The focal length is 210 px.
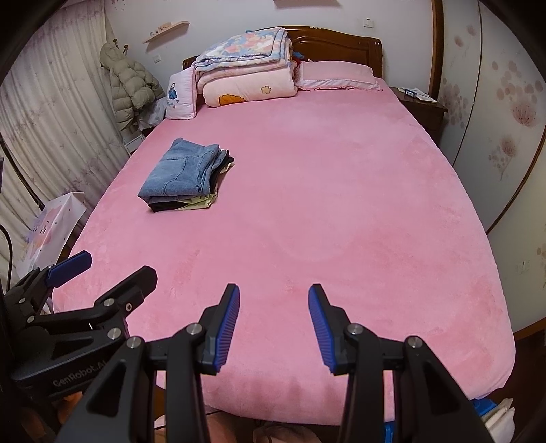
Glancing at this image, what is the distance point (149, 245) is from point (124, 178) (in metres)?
0.630

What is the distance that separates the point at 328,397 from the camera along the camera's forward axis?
28.8 cm

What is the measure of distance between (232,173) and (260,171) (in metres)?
0.104

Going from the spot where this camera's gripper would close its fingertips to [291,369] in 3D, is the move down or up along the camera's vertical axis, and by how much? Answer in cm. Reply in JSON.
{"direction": "down", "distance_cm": 21.6}

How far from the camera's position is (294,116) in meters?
0.946

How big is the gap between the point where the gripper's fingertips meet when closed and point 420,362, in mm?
94

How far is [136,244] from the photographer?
59.4 cm

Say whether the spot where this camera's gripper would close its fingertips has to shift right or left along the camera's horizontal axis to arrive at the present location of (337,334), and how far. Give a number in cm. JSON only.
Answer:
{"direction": "right", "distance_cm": 2.8}

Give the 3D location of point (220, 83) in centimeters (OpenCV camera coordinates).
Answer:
(-34.8, -98.3, 107.7)

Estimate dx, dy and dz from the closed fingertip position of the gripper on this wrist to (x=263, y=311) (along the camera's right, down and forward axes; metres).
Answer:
(-0.023, 0.124, 0.285)

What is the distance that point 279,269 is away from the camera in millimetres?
473

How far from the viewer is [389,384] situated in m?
0.269

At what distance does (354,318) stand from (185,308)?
37.5 cm

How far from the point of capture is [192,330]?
0.268ft

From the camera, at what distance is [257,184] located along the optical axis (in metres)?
0.663

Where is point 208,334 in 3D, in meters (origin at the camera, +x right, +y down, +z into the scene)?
(-0.029, 0.045, 0.082)

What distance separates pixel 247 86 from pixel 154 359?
4.665 feet

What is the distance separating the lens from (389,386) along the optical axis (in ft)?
0.870

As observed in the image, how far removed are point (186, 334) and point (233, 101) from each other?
1.448 meters

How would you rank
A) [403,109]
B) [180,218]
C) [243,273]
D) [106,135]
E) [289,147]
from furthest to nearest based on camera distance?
[106,135]
[403,109]
[289,147]
[180,218]
[243,273]

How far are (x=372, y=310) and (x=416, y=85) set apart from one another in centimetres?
213.1

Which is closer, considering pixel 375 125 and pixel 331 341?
pixel 331 341

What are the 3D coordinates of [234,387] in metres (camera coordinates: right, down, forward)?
(-0.077, 0.298, 0.323)

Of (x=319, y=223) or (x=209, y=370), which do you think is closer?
(x=209, y=370)

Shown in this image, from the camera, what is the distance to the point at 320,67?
119.5 cm

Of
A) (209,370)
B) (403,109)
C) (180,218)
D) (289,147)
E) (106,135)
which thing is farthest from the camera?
(106,135)

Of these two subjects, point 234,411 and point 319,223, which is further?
point 319,223
